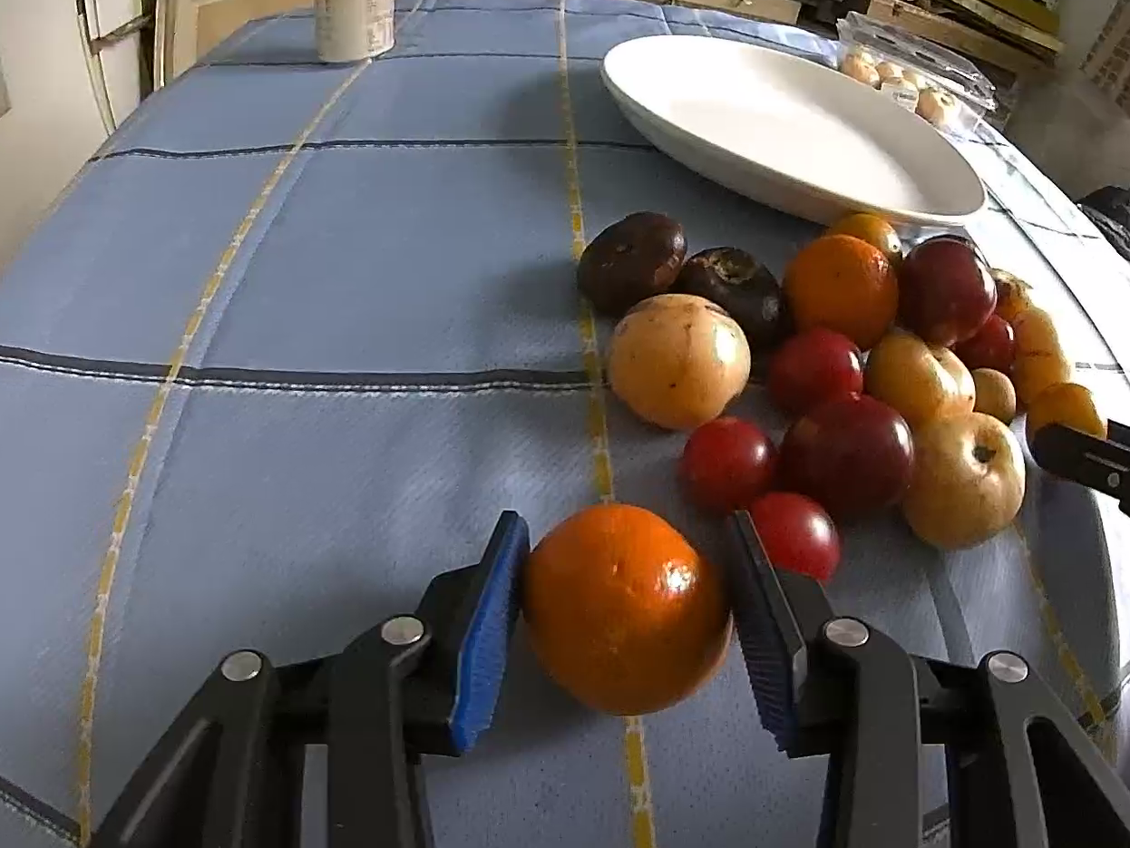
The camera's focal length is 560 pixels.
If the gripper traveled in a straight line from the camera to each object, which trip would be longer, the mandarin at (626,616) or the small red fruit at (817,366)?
The small red fruit

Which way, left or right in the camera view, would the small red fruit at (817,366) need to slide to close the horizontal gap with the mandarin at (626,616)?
Left

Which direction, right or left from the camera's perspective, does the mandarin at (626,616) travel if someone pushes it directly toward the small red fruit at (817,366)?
Right

